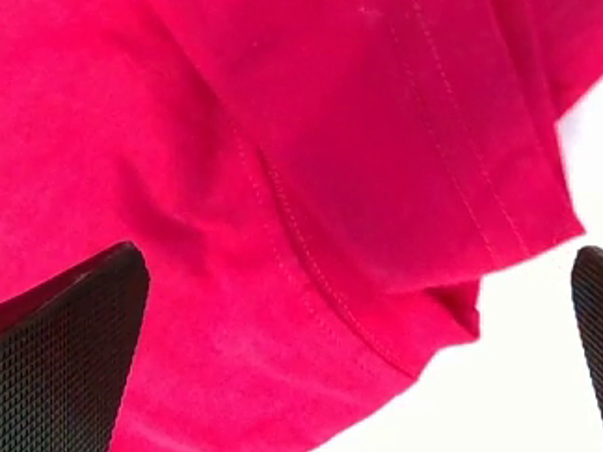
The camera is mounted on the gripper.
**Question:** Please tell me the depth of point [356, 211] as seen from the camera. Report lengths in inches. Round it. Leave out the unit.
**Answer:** 7

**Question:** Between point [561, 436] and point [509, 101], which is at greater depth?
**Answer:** point [561, 436]

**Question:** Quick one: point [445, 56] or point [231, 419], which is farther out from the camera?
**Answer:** point [231, 419]

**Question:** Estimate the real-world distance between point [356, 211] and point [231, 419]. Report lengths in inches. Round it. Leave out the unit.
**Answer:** 3

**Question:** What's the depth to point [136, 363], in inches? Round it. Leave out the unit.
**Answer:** 8

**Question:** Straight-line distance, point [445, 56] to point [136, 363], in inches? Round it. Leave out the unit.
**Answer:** 4

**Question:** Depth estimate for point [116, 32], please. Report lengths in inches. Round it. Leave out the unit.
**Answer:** 6

